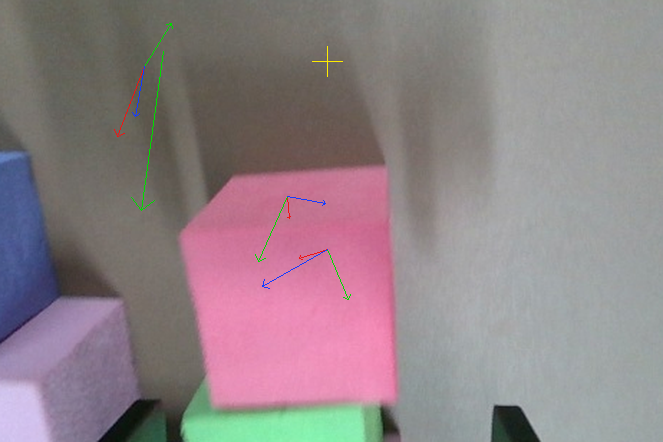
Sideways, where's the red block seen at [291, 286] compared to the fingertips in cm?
1.0 left

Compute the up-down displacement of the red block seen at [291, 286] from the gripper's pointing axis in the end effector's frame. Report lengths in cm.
4.5 up

